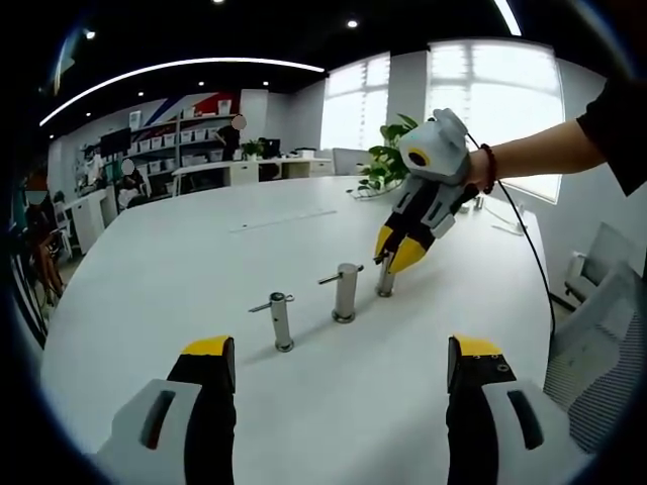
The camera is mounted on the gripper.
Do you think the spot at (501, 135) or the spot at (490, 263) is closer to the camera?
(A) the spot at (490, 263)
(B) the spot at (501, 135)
(A) the spot at (490, 263)
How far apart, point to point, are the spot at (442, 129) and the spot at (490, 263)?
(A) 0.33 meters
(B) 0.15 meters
(A) 0.33 meters
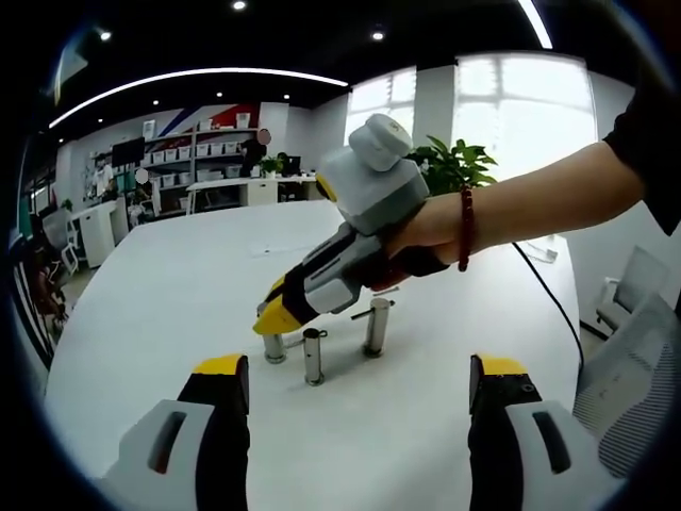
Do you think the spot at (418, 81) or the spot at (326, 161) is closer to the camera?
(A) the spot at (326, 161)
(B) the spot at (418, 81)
(A) the spot at (326, 161)
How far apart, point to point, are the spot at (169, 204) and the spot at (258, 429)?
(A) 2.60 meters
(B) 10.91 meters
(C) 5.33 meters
(C) 5.33 meters
